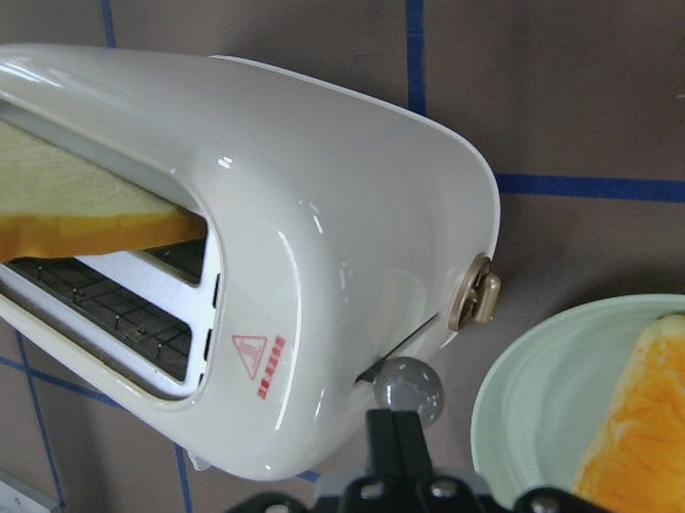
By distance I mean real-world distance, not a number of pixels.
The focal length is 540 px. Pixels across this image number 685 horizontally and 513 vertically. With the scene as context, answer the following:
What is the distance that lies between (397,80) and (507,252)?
11.3cm

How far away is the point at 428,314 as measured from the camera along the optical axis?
21.4cm

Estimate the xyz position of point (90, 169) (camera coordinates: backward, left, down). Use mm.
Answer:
(-198, 91, -32)

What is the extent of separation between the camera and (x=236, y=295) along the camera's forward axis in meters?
0.174

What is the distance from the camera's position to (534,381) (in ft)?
0.984

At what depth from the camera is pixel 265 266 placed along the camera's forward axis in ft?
0.539

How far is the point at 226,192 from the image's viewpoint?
166 mm

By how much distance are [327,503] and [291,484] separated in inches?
14.03

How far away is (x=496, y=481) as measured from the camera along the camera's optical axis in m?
0.316

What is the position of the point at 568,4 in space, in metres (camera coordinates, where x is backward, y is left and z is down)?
(-0.243, -0.104, -0.116)

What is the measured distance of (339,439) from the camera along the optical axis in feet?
0.615

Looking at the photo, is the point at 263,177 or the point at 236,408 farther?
the point at 236,408

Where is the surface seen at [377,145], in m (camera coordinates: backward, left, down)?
(-0.200, -0.013, -0.041)

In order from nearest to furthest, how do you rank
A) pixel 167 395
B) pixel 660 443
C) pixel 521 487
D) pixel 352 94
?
pixel 167 395
pixel 660 443
pixel 352 94
pixel 521 487

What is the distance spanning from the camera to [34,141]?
0.209 m

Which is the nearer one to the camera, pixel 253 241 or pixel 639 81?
pixel 253 241

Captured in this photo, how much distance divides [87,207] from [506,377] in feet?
0.747

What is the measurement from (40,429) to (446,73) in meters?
0.639

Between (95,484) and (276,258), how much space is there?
592 mm

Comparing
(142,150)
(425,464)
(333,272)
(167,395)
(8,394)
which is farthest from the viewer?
(8,394)

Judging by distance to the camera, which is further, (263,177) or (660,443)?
(660,443)

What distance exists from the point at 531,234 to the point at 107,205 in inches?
8.11

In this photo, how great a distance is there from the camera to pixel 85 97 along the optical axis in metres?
0.194
